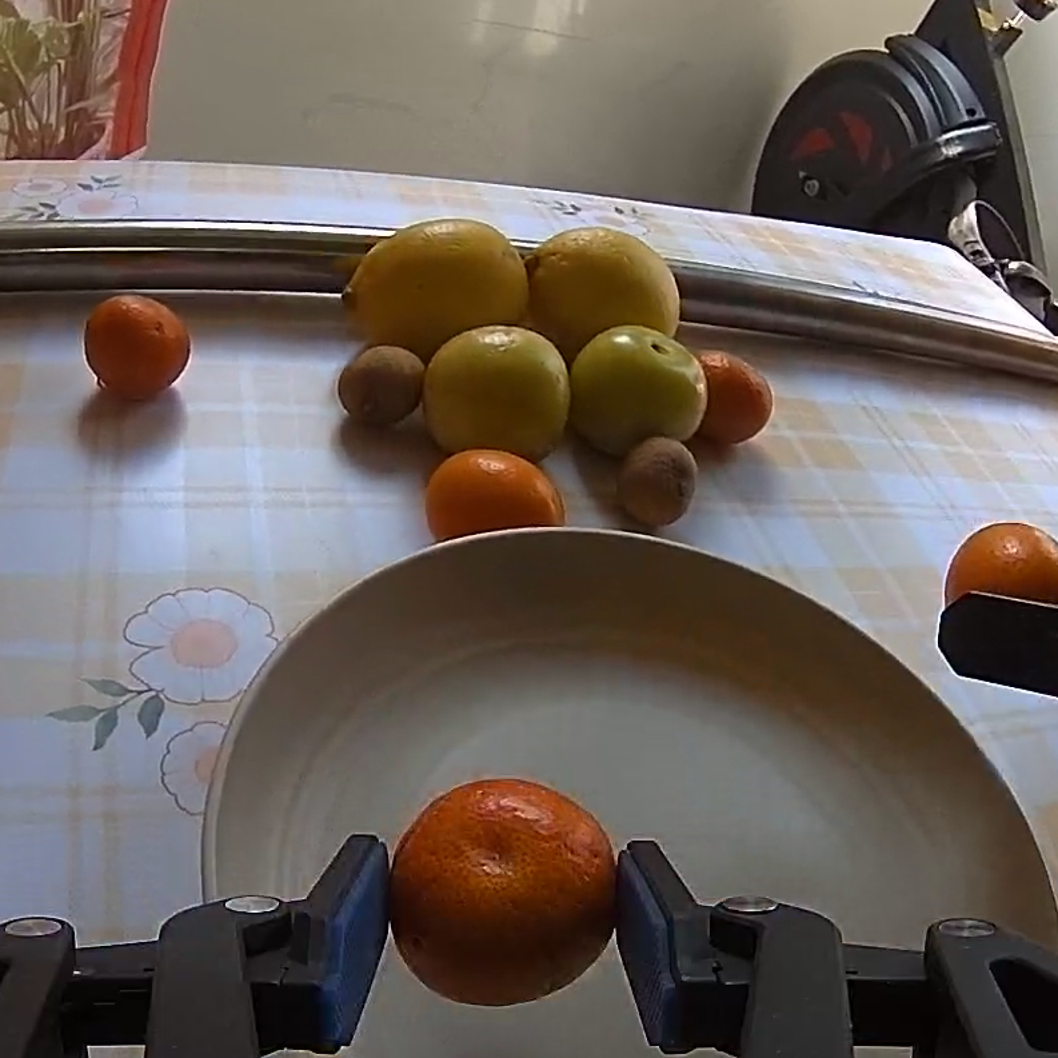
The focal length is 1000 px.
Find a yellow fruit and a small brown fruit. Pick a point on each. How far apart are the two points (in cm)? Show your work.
Yellow fruit: pixel (444, 279), depth ~ 32.6 cm
Small brown fruit: pixel (378, 387), depth ~ 31.4 cm
Difference in the image plane ~ 4.6 cm
Depth difference = 32.6 - 31.4 = 1.2 cm
Total distance = sqrt(difference in the image plane**2 + depth difference**2) = sqrt(4.6**2 + 1.2**2) = 4.8 cm
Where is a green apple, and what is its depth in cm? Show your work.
Location: (496, 382)
Opposite edges: (425, 385), (568, 396)
Size in the image = sqrt((568 - 425)**2 + (396 - 385)**2) = 143 px
Actual size ~ 4.4 cm
Depth = focal length * actual size / size in the image = 1000 * 4.4 / 143 = 30.8 cm
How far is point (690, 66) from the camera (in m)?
1.411
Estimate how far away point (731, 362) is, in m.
0.352
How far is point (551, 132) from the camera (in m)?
1.449
